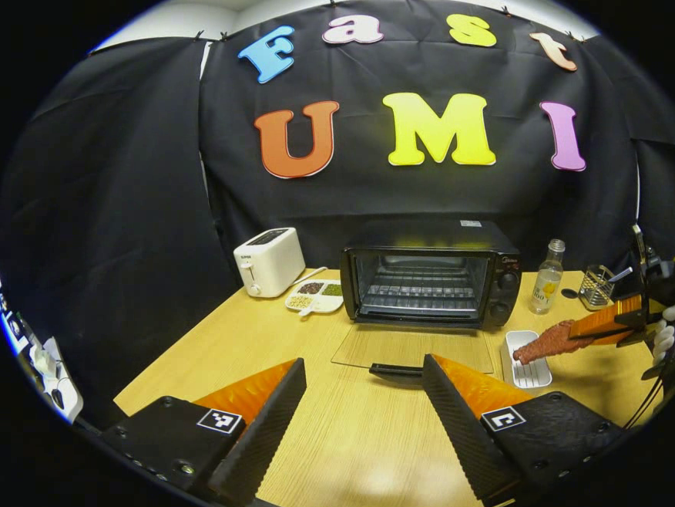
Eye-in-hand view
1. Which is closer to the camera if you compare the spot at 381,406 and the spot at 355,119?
The spot at 381,406 is in front.
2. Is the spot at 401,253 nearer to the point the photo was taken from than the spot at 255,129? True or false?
true
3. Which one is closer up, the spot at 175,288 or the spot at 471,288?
The spot at 471,288.
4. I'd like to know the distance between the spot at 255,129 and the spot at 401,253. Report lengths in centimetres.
I get 70.9 centimeters.
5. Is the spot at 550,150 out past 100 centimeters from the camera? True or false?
false
